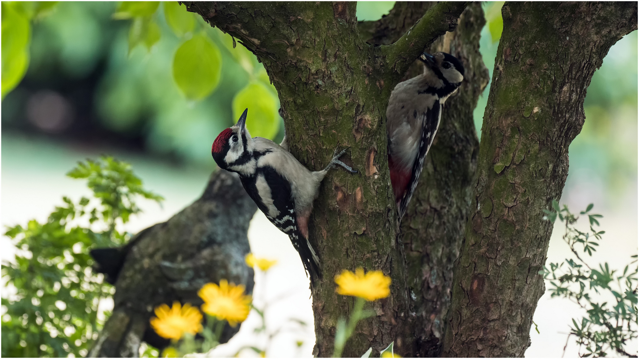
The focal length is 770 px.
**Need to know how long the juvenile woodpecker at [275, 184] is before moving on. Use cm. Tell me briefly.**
It's 21.0 centimeters long.

